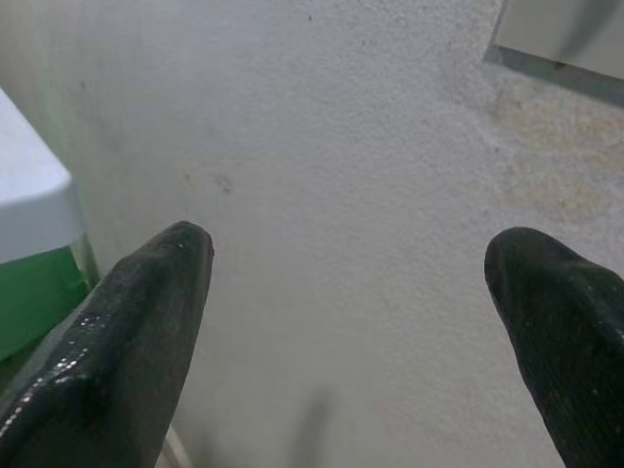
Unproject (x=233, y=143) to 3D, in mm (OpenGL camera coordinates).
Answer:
(-64, 74, -352)

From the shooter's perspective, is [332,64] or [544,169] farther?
[332,64]

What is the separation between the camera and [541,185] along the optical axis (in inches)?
6.71

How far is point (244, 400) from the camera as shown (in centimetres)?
49.2

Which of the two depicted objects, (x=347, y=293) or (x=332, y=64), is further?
(x=347, y=293)

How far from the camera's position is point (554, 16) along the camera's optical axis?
0.490 ft

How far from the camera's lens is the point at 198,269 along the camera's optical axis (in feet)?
0.290

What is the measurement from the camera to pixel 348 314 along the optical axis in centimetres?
29.2

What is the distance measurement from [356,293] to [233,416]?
13.39 inches

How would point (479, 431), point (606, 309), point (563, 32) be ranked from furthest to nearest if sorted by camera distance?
point (479, 431)
point (563, 32)
point (606, 309)

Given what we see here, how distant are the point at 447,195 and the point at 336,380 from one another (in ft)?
0.610

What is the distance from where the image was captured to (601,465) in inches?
2.57

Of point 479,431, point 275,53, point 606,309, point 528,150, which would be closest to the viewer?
point 606,309

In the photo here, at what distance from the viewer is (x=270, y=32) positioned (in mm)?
274

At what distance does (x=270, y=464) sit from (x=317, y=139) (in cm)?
37.9

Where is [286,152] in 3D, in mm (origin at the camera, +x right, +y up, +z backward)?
(-17, 56, -297)

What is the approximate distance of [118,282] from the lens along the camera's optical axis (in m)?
0.070

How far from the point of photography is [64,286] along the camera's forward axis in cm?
88.9

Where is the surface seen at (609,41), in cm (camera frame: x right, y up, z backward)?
(9.8, 6.3, -13.9)

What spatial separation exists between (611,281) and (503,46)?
127 mm

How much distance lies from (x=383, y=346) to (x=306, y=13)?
8.06 inches

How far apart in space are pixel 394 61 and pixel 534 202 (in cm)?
9.2

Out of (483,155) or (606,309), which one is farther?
(483,155)
